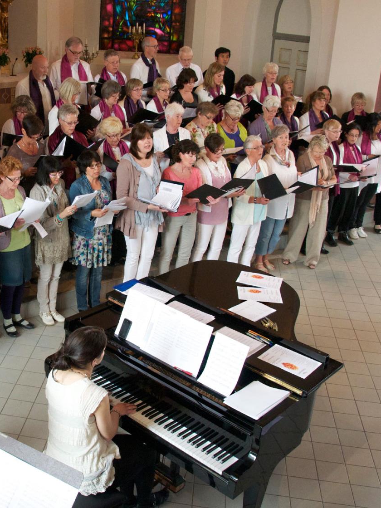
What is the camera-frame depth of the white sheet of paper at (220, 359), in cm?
318.9
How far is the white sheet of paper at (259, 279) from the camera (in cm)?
455.1
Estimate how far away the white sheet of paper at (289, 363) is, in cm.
351.8
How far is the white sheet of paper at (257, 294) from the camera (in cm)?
436.7
